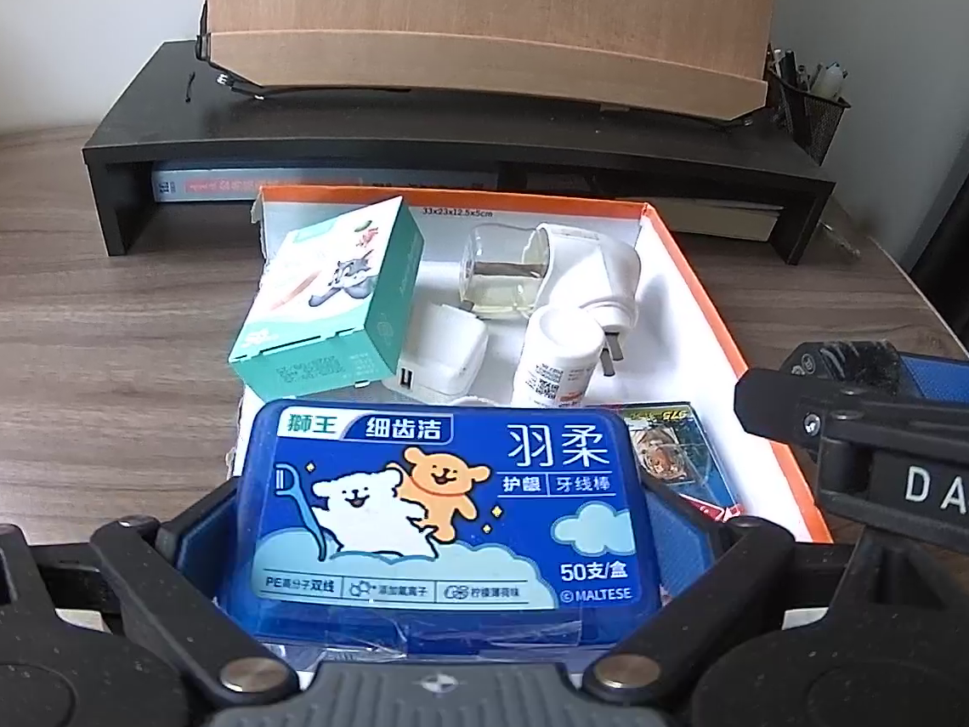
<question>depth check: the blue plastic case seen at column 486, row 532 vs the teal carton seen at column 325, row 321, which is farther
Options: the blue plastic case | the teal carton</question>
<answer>the teal carton</answer>
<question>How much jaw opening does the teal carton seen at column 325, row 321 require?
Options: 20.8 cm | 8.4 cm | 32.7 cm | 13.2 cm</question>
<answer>8.4 cm</answer>
